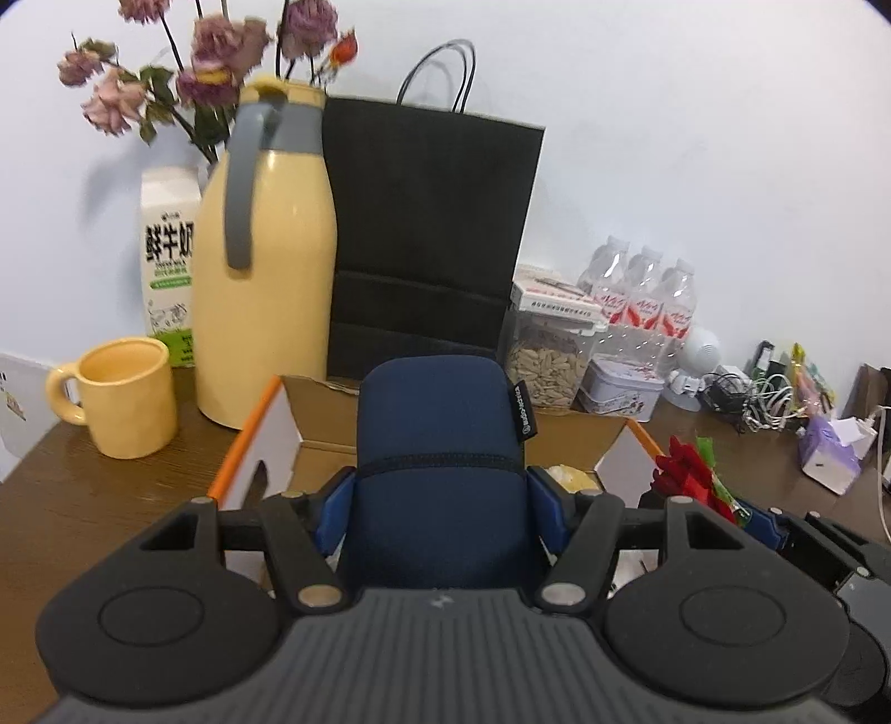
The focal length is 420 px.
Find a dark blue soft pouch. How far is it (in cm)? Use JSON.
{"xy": [440, 445], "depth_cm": 13.9}
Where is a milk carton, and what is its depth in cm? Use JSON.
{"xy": [170, 262], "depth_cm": 37.2}
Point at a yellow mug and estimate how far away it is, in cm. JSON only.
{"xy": [122, 404], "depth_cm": 26.3}
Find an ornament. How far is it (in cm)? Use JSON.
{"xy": [690, 473], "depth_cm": 15.4}
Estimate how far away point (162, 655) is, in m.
0.038
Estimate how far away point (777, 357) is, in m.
0.648
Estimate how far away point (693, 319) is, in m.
0.618
